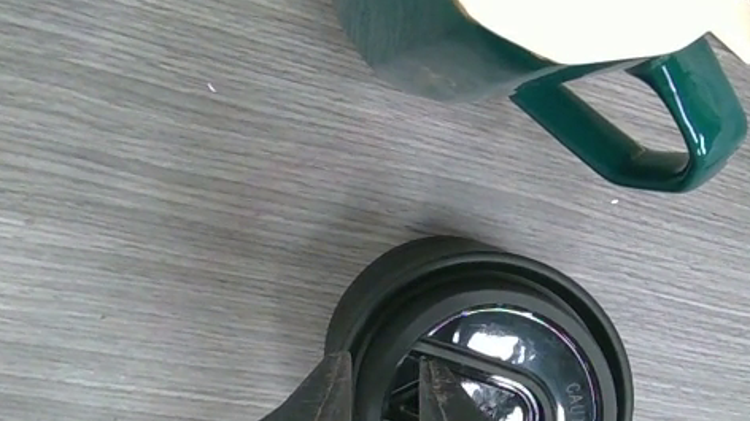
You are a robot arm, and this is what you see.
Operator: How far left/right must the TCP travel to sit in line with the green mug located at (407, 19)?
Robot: right 0.6 cm
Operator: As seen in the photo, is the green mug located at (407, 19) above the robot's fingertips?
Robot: yes
